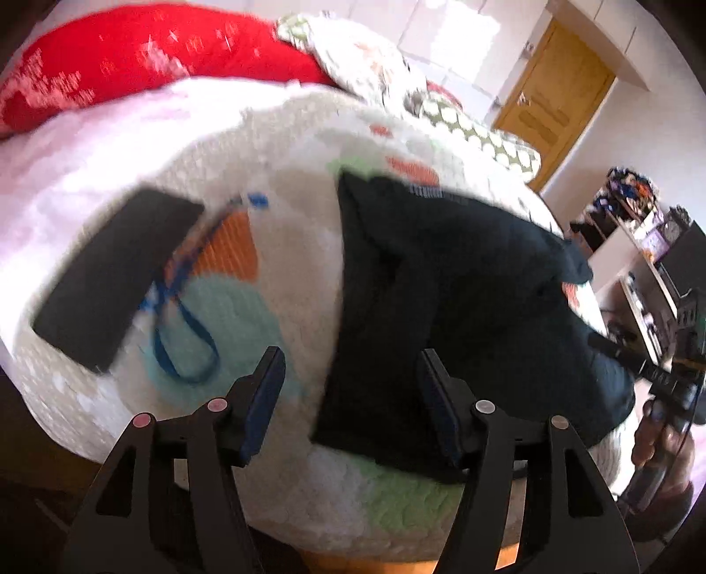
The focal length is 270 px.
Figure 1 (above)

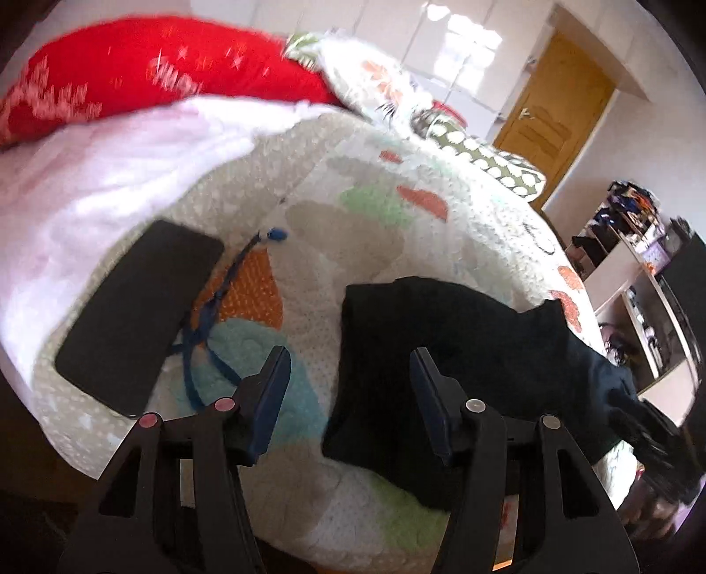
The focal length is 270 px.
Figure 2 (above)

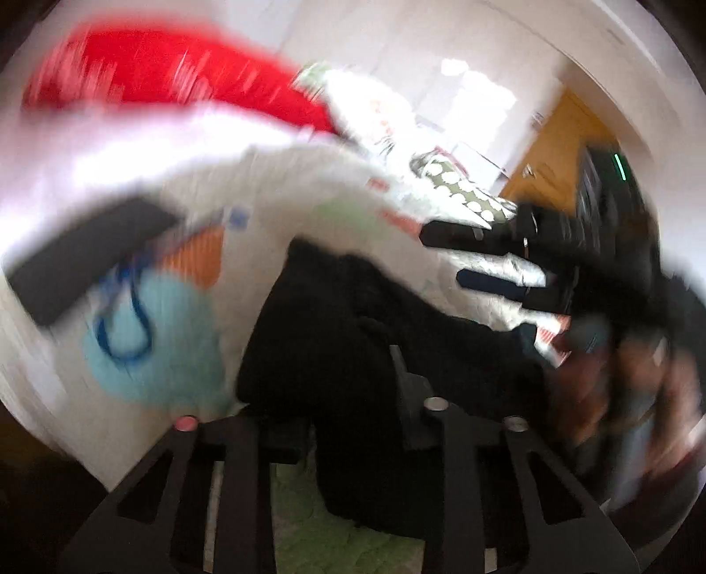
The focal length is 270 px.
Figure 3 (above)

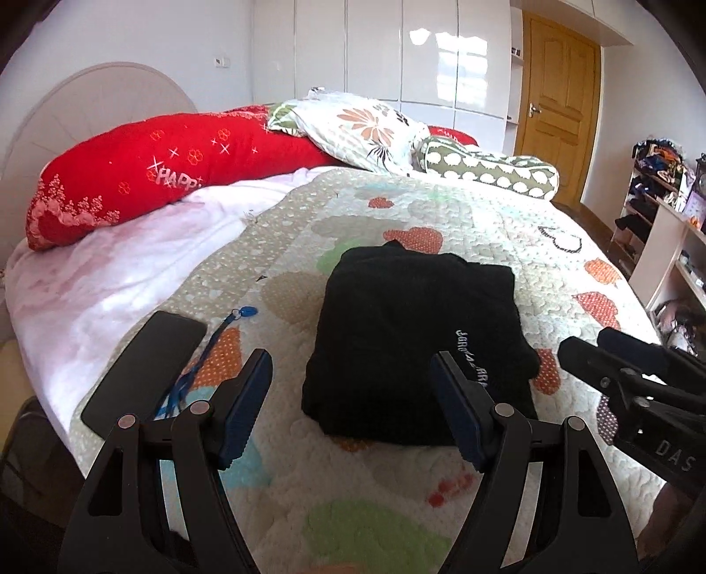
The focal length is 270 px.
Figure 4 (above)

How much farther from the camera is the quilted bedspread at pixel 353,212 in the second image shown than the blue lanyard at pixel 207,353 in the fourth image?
0.081 metres

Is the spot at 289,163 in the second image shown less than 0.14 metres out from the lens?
no

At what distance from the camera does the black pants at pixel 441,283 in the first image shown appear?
~0.206 metres

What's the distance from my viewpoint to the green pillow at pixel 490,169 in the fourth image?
~0.611 metres

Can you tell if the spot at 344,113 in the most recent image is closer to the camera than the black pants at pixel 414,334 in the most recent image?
no

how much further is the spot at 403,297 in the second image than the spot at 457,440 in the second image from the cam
~0.130 metres

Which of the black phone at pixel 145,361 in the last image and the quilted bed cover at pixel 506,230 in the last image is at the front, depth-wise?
the black phone

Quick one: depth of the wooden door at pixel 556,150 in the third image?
~2.032 metres

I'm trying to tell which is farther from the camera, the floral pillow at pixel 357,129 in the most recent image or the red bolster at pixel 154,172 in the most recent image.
the floral pillow

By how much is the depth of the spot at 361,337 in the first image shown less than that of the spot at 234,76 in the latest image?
1.413 metres

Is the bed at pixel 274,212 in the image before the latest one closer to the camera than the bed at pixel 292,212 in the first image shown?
no

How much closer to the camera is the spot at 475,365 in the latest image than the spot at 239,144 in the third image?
0.195 metres

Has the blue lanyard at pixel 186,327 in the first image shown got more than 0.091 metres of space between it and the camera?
yes

